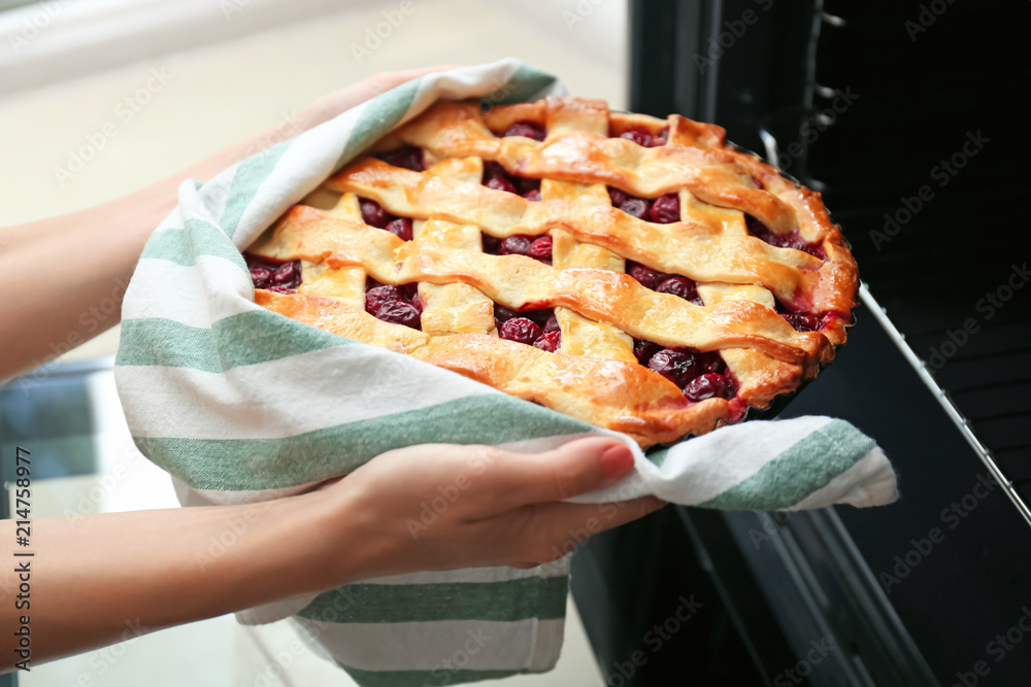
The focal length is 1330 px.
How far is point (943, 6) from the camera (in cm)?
58.9
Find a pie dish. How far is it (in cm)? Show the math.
Position in the image: (574, 262)
Edge pixels: (269, 229), (851, 299)
Apparent size = √((851 - 269)² + (299 - 229)²) = 586 px
Real size ≈ 25.5 cm
Depth = focal length × real size / apparent size = 1330 × 25.5 / 586 = 57.9 cm
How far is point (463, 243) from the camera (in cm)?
58.5
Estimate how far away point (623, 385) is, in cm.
52.0
